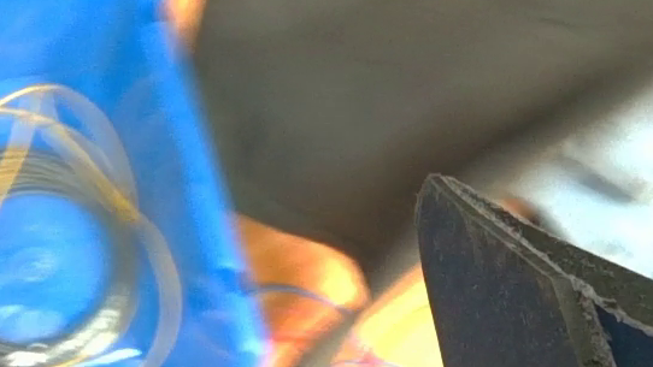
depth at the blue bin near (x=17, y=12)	37.0 cm
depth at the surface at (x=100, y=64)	43.5 cm
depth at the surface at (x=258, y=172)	43.6 cm
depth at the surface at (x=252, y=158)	43.3 cm
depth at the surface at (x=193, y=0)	43.0 cm
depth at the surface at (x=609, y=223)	55.5 cm
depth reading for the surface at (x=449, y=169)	30.5 cm
